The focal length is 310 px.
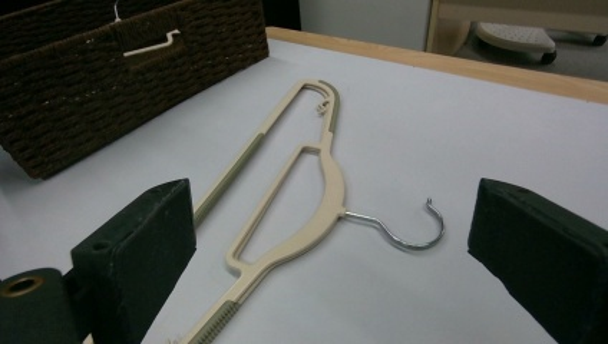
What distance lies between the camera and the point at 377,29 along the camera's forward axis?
1493 mm

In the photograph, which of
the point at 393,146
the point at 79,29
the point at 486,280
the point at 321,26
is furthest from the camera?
the point at 321,26

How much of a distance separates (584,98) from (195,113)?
1.592 ft

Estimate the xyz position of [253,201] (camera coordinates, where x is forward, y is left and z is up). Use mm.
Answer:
(291, 47, -28)

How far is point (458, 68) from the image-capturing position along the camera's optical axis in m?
0.461

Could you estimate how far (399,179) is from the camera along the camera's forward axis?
288mm

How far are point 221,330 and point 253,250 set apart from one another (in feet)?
0.208

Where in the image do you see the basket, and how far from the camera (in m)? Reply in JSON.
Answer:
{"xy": [108, 79], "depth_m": 0.360}

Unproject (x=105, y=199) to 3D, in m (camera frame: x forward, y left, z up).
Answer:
(0.318, 0.203, -0.029)

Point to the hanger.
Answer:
(326,178)

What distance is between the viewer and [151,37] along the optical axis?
14.92 inches

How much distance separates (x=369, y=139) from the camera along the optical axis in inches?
13.25

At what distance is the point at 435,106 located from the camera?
1.196 feet

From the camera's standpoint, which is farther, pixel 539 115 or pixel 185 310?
pixel 539 115

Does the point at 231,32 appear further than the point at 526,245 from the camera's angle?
Yes

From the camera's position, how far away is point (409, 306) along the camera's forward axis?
0.672ft

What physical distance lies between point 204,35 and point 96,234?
42.8cm

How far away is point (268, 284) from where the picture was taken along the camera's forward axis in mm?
228
